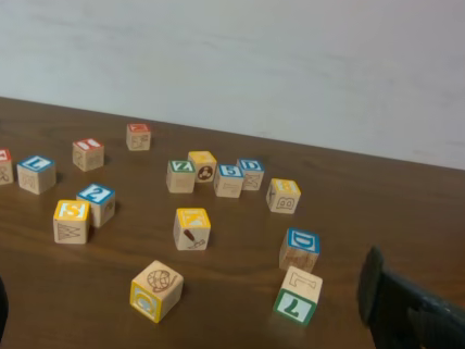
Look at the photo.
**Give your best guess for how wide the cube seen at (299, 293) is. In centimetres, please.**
3.0 centimetres, roughly.

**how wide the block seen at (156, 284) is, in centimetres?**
I'd put it at 3.6 centimetres.

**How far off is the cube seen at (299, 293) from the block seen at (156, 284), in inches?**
About 4.6 inches, straight-line.

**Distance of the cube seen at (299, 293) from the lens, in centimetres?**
28.7 centimetres or so.

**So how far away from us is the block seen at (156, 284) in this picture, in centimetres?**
Somewhere near 27.6 centimetres.

